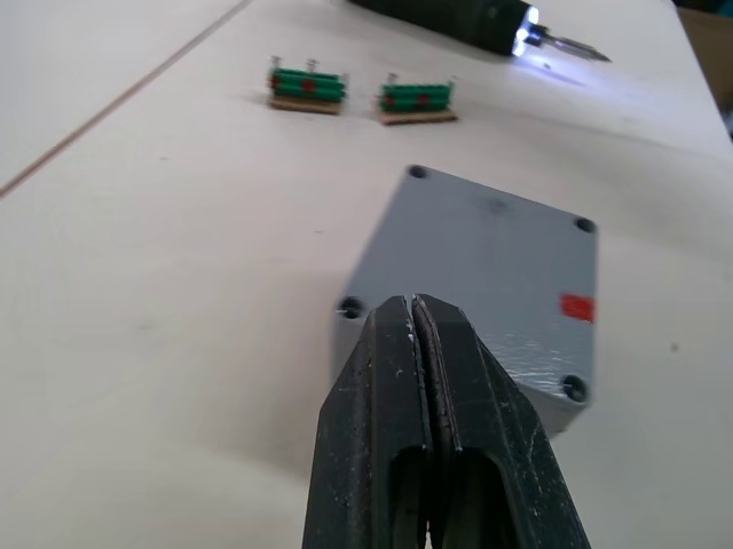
Compute the depth of the lid at pixel 494,275 in camera coordinates.
A. 7.5 cm
B. 13.8 cm
Answer:
B
how far away is the surface at 469,114 from the camera in this shot
A. 52.0 cm
B. 29.6 cm
Answer:
B
Is distance camera to the surface at 515,395 smaller than 20 cm?
A. No
B. Yes
Answer:
B
farther from camera: the surface at 326,108 or the surface at 573,263?
A. the surface at 326,108
B. the surface at 573,263
Answer:
A
